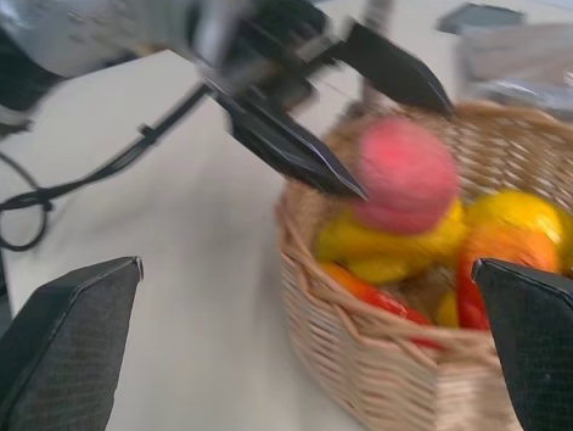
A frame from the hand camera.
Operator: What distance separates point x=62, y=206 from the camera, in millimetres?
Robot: 428
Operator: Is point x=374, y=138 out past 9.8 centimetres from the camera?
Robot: yes
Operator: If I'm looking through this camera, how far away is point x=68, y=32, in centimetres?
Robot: 23.9
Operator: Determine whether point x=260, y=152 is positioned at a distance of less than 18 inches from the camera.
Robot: yes
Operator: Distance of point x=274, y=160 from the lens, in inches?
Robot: 8.5
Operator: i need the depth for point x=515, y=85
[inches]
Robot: 18.8
